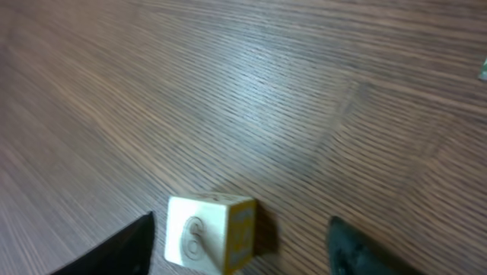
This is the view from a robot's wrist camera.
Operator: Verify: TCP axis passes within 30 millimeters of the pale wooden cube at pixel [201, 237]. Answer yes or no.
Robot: yes
